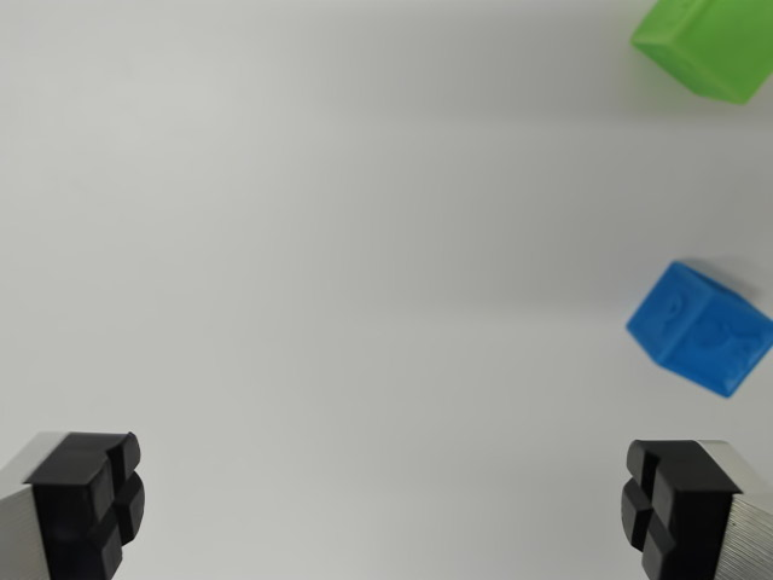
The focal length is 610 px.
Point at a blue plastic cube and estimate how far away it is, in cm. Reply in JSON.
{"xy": [693, 325], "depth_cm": 35.4}
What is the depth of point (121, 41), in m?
0.340
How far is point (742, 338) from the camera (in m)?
0.358
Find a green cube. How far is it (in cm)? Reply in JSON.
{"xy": [713, 45], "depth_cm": 29.9}
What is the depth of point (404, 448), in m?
0.444
